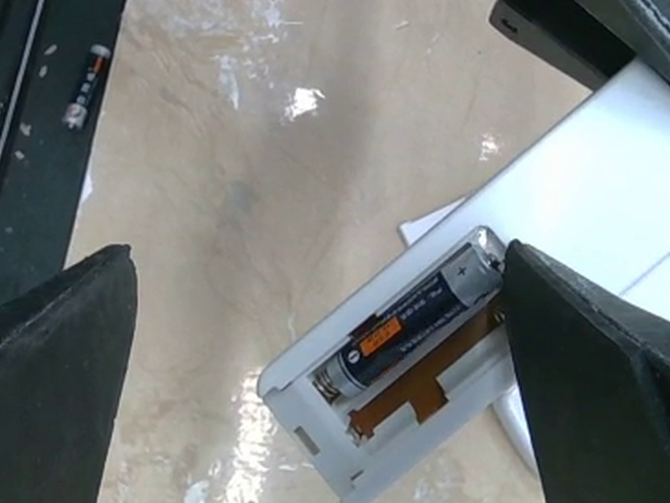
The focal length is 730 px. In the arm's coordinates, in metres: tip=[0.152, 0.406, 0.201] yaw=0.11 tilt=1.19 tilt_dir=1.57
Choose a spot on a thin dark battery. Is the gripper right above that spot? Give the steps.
Thin dark battery: at (100, 55)
Spot straight below the gripper: (204, 332)
Gap right in the image ~ -0.057 m
Gap up in the image ~ 0.130 m
Image right, in the arm's axes = (cos(yaw), sin(yaw)) = (cos(0.11), sin(0.11)) = (0.994, 0.110)
Image up, in the arm's axes = (-sin(yaw), cos(yaw)) = (-0.110, 0.994)
Move = gap right * image right + gap up * image up = -0.057 * (0.994, 0.110) + 0.130 * (-0.110, 0.994) = (-0.071, 0.123) m
Target = tip + move = (0.152, 0.406) + (-0.071, 0.123) = (0.081, 0.529) m
Distance to move = sqrt((-0.071)**2 + 0.123**2) = 0.142 m
Lined up (within 0.02 m)? 0.142 >= 0.02, so no
